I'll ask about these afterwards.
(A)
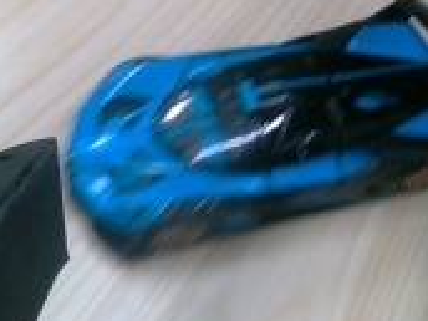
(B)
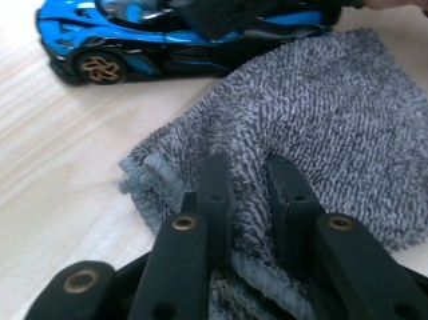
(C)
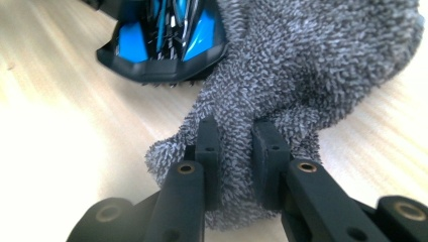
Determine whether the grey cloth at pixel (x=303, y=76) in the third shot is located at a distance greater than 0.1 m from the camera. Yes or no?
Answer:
No.
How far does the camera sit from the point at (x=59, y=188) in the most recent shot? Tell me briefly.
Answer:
Around 0.128 m.
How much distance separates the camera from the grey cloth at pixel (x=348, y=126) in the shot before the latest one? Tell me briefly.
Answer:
Looks like 0.104 m.
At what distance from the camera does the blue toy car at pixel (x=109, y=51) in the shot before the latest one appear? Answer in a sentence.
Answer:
I'd say 0.132 m.
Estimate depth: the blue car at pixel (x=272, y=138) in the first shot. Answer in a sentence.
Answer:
That's 0.174 m.
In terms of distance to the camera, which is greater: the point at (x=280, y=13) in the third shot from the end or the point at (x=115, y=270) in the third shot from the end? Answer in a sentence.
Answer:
The farther one is the point at (x=280, y=13) in the third shot from the end.
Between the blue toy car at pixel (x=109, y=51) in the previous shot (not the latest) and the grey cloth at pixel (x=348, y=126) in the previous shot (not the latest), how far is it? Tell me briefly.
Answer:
Just about 0.107 m.
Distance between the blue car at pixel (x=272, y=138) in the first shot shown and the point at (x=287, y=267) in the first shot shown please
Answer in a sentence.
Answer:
The distance is about 0.044 m.
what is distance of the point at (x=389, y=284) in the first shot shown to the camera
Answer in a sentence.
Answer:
The camera is 0.182 m from the point at (x=389, y=284) in the first shot shown.
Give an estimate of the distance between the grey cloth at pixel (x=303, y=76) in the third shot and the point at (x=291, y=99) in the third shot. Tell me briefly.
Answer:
~0.009 m
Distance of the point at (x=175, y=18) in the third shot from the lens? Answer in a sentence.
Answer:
It's roughly 0.118 m from the lens.
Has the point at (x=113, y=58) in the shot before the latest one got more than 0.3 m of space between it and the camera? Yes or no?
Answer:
No.
